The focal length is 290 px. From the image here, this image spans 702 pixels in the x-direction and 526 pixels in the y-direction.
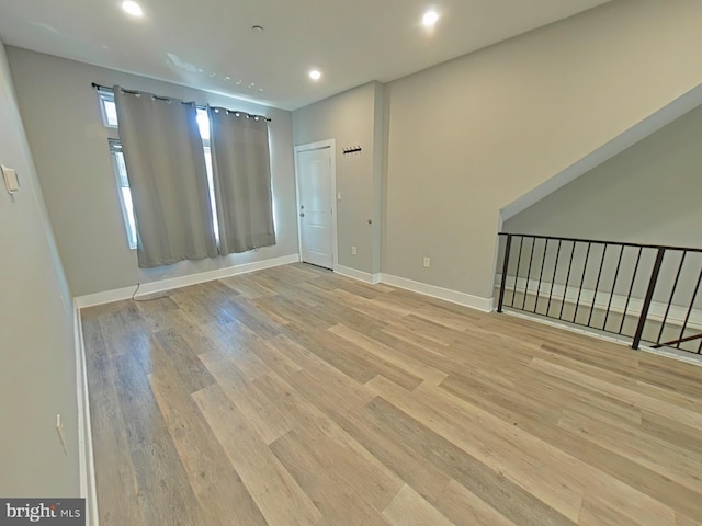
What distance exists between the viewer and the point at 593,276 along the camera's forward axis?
3846 millimetres

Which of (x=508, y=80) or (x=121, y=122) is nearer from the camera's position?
(x=508, y=80)

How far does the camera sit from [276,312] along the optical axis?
3.29 metres

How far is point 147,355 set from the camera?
8.12 ft

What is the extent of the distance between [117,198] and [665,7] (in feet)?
17.7

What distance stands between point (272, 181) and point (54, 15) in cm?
291

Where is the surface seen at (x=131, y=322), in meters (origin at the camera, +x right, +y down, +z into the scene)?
(-2.36, 0.64, 3.06)

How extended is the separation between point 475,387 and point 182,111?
4.57 meters

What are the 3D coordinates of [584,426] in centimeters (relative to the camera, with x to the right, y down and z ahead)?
(139, 98, 171)

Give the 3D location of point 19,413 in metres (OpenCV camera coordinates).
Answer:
(-0.82, 0.37, 0.71)

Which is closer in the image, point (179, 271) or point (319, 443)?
point (319, 443)

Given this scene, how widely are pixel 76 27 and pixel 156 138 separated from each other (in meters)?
1.24

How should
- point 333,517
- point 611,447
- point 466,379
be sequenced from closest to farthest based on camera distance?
point 333,517
point 611,447
point 466,379

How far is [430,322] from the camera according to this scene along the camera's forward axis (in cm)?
304

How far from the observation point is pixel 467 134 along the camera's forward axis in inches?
124

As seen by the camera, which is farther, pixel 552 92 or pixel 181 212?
pixel 181 212

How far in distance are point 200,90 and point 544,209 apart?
5.07 metres

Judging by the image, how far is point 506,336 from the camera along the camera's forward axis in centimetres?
273

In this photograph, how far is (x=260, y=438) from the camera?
1655 millimetres

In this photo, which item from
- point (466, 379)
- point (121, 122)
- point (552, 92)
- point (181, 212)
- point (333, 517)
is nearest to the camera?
point (333, 517)

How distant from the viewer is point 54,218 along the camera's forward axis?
10.3 feet

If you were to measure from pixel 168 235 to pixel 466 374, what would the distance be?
3945mm

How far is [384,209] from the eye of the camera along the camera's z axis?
4156 millimetres
